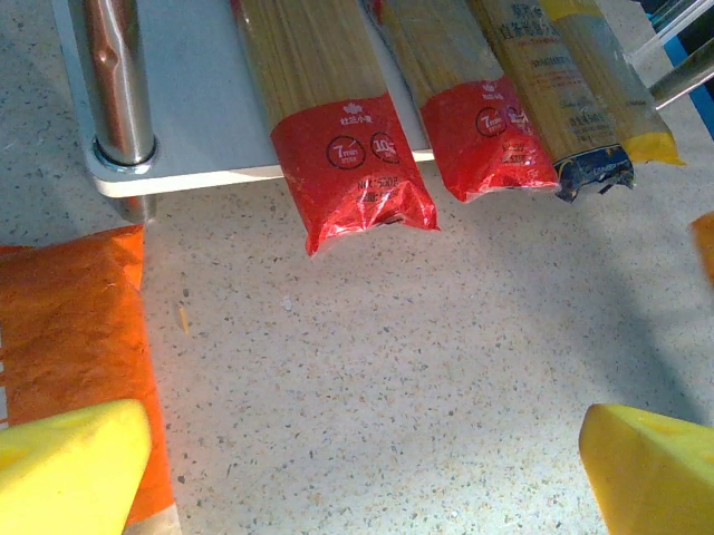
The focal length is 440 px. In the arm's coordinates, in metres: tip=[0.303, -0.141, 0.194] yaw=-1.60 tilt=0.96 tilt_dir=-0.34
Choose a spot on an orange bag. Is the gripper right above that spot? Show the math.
Orange bag: pixel (73, 344)
Where the gripper would land: (237, 446)
Error right in the image ≈ -0.085 m
Error up in the image ≈ 0.040 m
Image right, in the arm's axes = (cos(yaw), sin(yaw)) = (cos(-1.60), sin(-1.60)) = (-0.029, -1.000)
Image up, in the arm's axes = (-sin(yaw), cos(yaw)) = (1.000, -0.029)
Move = error right * image right + error up * image up = -0.085 * (-0.029, -1.000) + 0.040 * (1.000, -0.029) = (0.042, 0.084) m
Goal = tip + move = (0.303, -0.141) + (0.042, 0.084) = (0.345, -0.057) m
Length of the move = sqrt(0.042^2 + 0.084^2) = 0.094 m
Lined up (within 0.02 m)? 0.094 >= 0.02, so no
